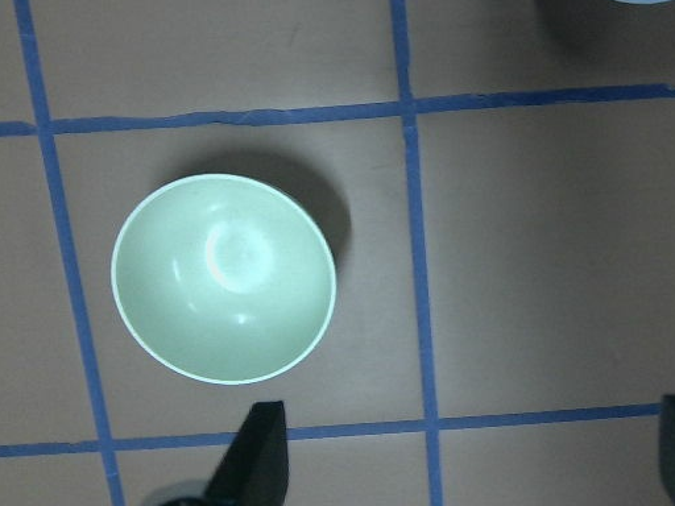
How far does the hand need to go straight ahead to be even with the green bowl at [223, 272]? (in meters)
0.263 m
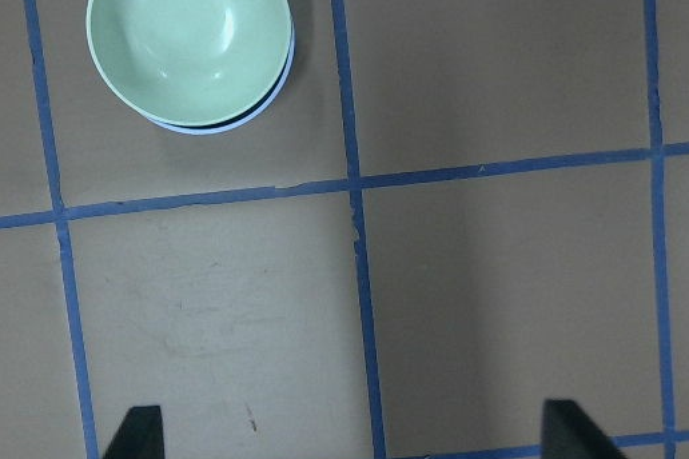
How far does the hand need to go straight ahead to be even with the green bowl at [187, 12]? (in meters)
0.333 m
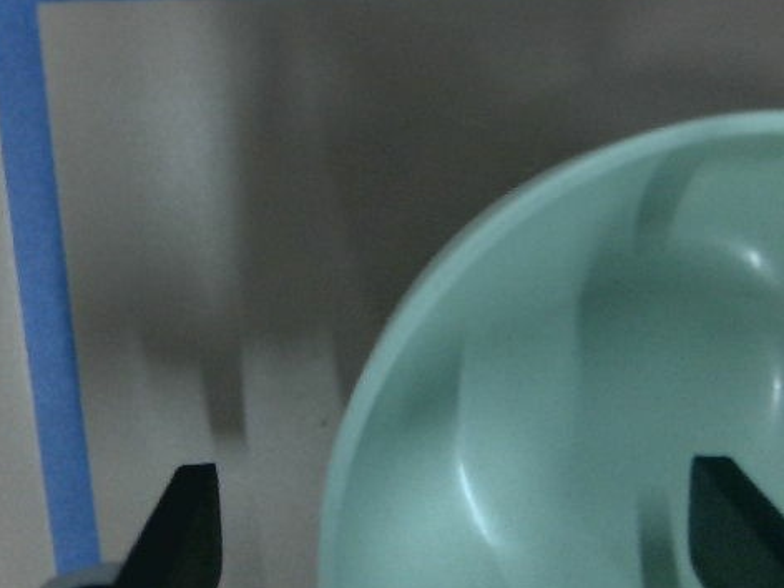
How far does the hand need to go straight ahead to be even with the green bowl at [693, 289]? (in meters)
0.011 m
